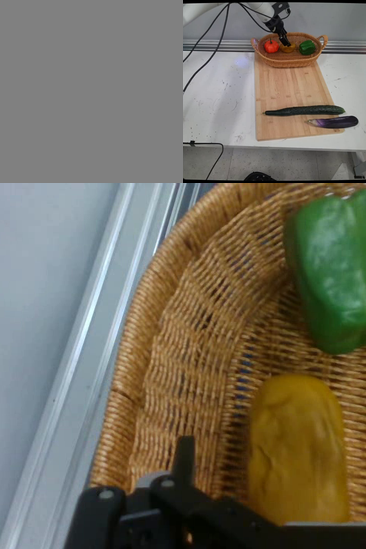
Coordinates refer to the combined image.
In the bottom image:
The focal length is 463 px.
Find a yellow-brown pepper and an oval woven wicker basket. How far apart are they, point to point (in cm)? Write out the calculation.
Yellow-brown pepper: pixel (300, 448), depth ≈ 21.9 cm
Oval woven wicker basket: pixel (180, 337), depth ≈ 27.5 cm
Offset in the image plane ≈ 8.3 cm
Depth offset = 27.5 − 21.9 = 5.6 cm
Total distance = √(offset in the image plane² + depth offset²) = √(8.3² + 5.6²) = 10.0 cm
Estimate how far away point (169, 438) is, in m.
0.260
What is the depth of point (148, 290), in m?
0.248
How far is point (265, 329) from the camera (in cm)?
29.5
